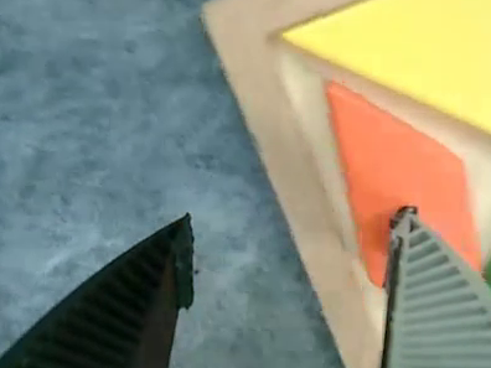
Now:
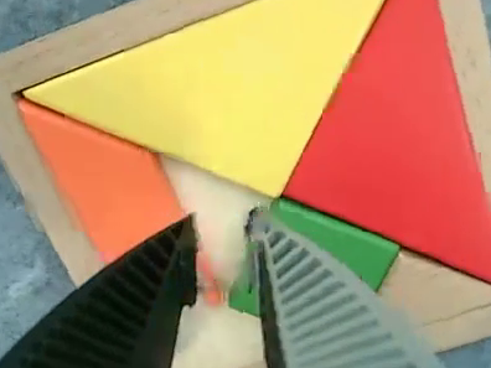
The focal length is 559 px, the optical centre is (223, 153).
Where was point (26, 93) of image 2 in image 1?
[285, 35]
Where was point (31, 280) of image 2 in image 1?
[239, 263]
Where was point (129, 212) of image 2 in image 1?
[386, 185]
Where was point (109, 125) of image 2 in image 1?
[381, 79]
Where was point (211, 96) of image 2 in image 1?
out of view
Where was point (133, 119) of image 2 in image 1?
[412, 71]
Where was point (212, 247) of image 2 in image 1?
[466, 227]
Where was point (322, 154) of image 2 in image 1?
out of view
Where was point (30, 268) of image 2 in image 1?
[239, 248]
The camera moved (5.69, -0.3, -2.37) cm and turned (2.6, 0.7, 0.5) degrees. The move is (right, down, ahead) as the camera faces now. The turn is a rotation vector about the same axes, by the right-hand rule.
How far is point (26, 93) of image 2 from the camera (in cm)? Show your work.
Same point in image 1: (285, 35)
Lens distortion: small
Without the rotation = (285, 35) rotated by (-2.6, -0.7, -0.5) degrees = (277, 61)
Shift in x = 277 - 26 = 251 px
Pixels from centre = 277 - 223 = 54 px
Depth = (focal length · move right - pixels from centre · move ahead) / shift = (559 · 5.69 - 54 · (-2.37)) / 251 = (3180.71 - (-127.98)) / 251 = 3308.69 / 251 = 13.2 cm
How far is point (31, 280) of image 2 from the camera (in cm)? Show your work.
Same point in image 1: (239, 263)
Lens distortion: small
Without the rotation = (239, 263) rotated by (-2.6, -0.7, -0.5) degrees = (233, 289)
Shift in x = 233 - 31 = 202 px
Pixels from centre = 233 - 223 = 10 px
Depth = (focal length · move right - pixels from centre · move ahead) / shift = (559 · 5.69 - 10 · (-2.37)) / 202 = (3180.71 - (-23.7)) / 202 = 3204.41 / 202 = 15.9 cm
